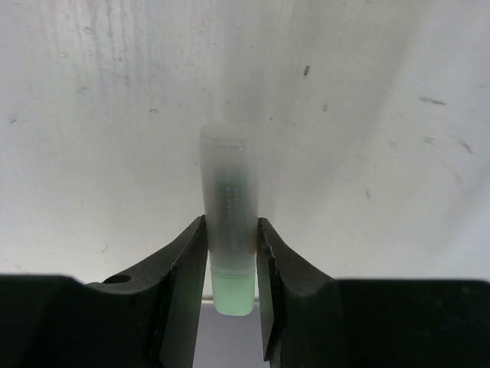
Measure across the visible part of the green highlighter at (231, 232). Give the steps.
Physical size ≈ 10.5 cm
Edge pixels: (225, 126), (237, 315)
Apparent size = √((237 − 225)² + (315 − 126)²) = 189 px
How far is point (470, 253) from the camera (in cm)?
25.6
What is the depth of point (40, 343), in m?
0.032
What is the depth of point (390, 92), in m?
0.151
